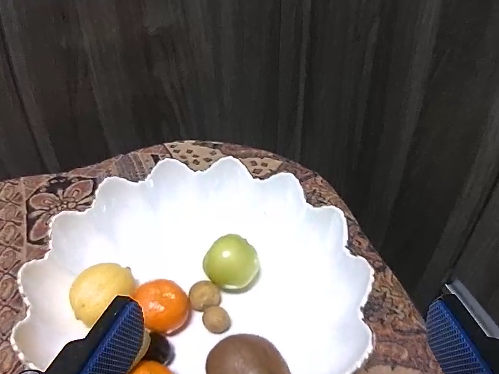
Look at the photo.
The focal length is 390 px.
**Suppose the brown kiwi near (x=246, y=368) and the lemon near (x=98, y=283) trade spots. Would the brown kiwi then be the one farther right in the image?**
no

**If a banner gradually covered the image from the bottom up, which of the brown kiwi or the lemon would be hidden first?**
the brown kiwi

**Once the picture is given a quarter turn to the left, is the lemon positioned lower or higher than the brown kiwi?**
lower

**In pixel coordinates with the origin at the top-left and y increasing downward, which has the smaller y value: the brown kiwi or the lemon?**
the lemon

